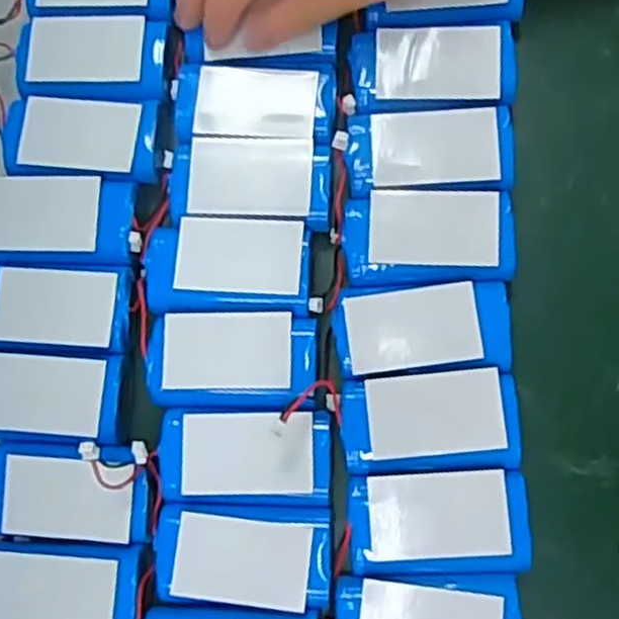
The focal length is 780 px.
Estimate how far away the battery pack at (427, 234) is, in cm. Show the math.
Endpoints: (340, 242), (515, 237)
True size ≈ 7.0 cm
Apparent size = √((515 - 340)² + (242 - 237)²) = 175 px
Distance = focal length · true size / apparent size = 780 · 7.0 / 175 = 31.2 cm
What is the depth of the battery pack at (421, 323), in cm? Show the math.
Endpoints: (331, 331), (511, 322)
True size ≈ 7.0 cm
Apparent size = √((511 - 331)² + (331 - 322)²) = 180 px
Distance = focal length · true size / apparent size = 780 · 7.0 / 180 = 30.3 cm
